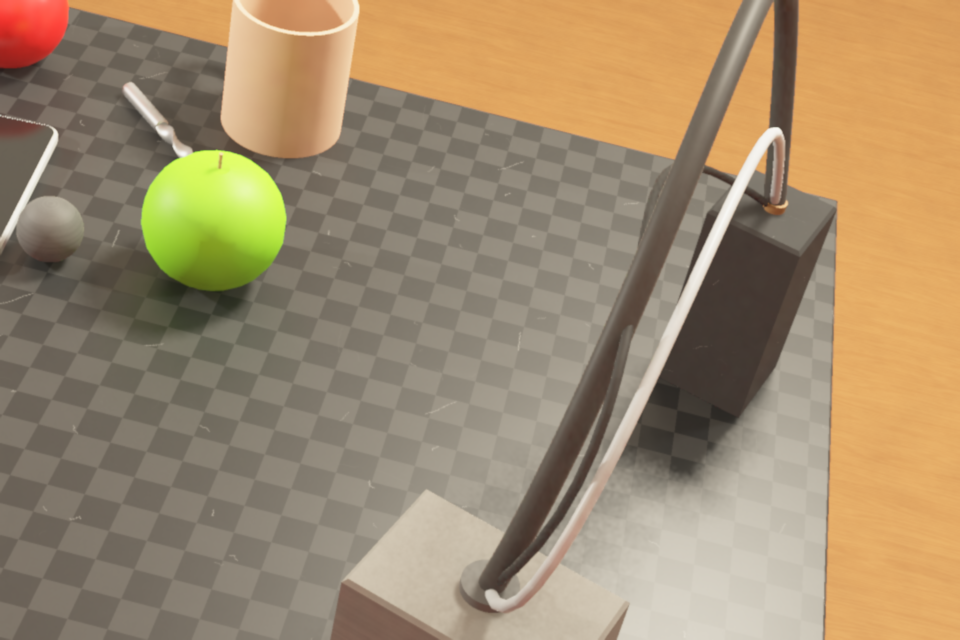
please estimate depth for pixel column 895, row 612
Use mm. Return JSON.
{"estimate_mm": 1840}
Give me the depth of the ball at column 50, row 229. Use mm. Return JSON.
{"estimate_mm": 1006}
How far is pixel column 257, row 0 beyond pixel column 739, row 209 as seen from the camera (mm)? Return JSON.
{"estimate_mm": 173}
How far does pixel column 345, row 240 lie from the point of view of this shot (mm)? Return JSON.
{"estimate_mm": 1097}
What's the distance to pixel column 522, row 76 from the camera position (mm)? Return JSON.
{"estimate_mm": 2499}
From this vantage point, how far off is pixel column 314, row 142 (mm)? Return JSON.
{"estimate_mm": 1152}
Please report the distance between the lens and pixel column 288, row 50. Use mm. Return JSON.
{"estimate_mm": 1097}
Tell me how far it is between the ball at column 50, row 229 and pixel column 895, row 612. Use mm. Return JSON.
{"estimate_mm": 1133}
